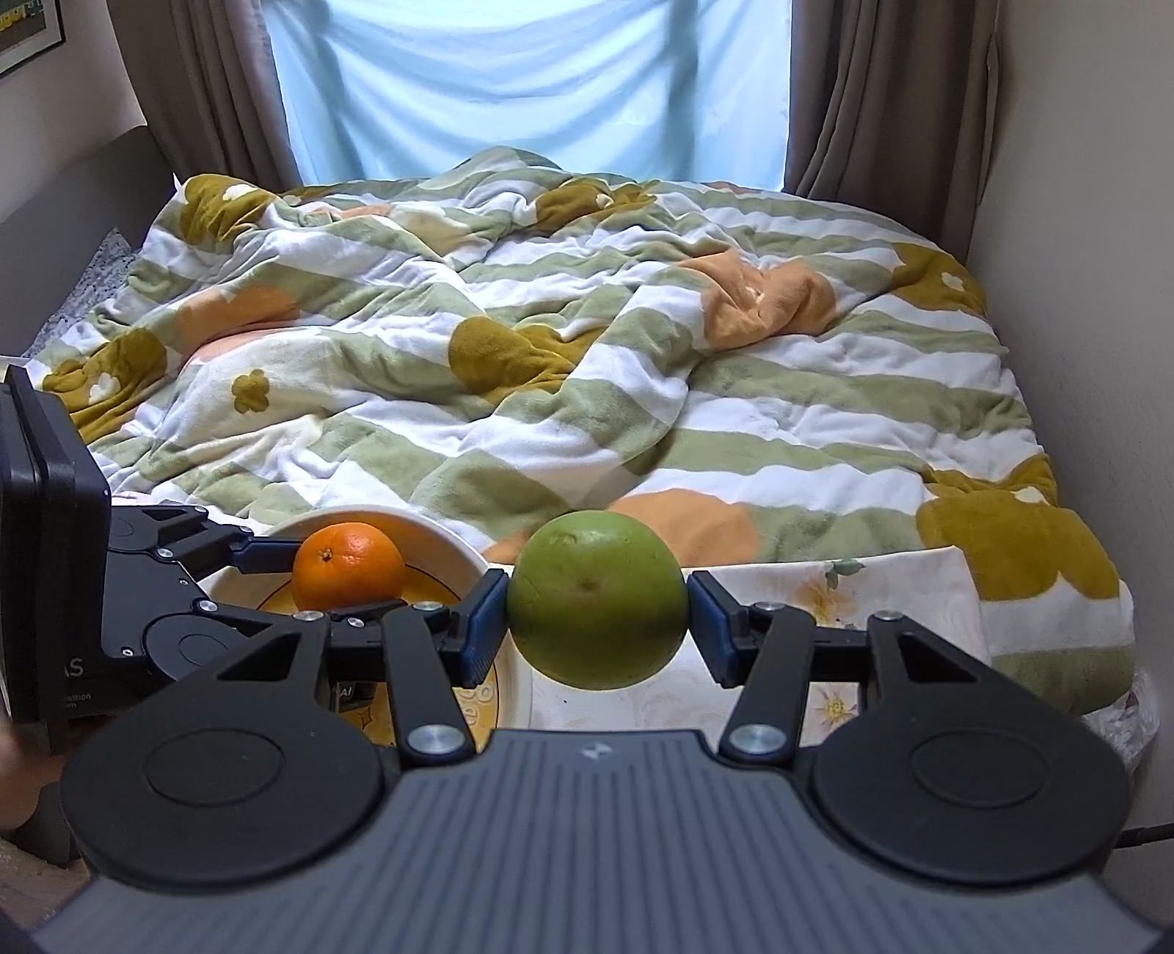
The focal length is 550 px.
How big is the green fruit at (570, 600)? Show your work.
True size ≈ 4.2 cm
Endpoints: (507, 600), (687, 600)
Apparent size = 687 − 507 = 180 px
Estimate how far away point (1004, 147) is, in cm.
69.8
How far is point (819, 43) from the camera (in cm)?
79.3
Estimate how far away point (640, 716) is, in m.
0.226
